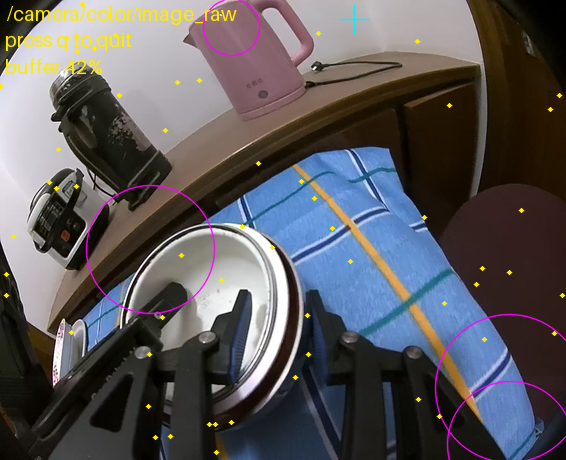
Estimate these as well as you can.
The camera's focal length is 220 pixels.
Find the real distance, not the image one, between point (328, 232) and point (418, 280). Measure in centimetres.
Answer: roughly 8.4 cm
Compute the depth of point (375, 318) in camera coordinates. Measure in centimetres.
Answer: roughly 12.1 cm
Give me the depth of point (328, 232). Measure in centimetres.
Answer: roughly 17.7 cm
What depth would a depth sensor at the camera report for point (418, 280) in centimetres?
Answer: roughly 11.9 cm
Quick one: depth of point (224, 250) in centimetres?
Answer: roughly 13.8 cm
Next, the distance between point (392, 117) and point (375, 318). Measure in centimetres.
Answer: roughly 32.3 cm
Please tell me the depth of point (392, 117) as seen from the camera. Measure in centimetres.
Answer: roughly 27.6 cm
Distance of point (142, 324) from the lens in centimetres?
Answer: roughly 8.8 cm
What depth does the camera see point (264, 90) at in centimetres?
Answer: roughly 29.5 cm
